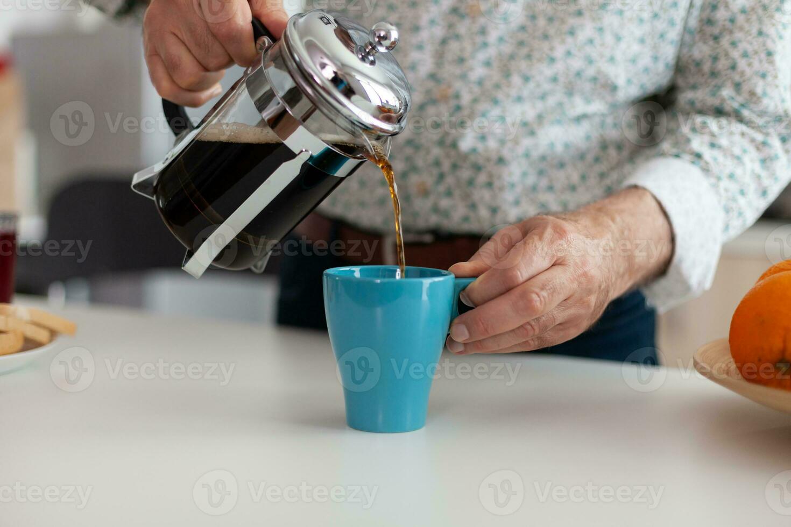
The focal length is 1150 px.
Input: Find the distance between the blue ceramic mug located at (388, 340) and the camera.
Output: 71.4cm
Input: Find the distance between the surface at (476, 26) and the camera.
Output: 103.5cm
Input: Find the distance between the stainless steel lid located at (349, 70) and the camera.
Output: 68.8cm
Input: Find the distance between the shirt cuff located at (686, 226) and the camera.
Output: 90.1cm
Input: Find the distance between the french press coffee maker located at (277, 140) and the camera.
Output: 73.2cm
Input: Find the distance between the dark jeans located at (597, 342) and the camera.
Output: 104.9cm
